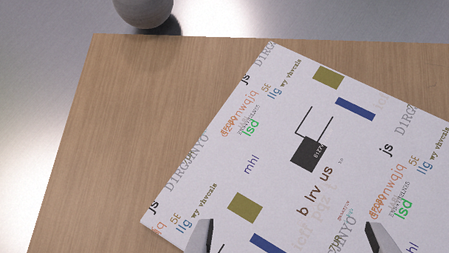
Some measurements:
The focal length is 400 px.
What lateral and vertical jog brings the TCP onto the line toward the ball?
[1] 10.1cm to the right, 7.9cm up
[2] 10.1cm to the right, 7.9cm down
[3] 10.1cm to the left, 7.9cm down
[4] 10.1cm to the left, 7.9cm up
4
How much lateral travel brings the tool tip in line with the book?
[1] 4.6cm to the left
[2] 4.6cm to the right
2
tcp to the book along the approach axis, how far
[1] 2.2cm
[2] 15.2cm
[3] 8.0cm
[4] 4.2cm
3
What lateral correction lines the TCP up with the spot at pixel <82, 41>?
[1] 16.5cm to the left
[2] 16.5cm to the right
1
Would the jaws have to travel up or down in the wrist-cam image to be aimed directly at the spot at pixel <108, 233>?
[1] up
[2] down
2
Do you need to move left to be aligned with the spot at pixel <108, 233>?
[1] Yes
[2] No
1
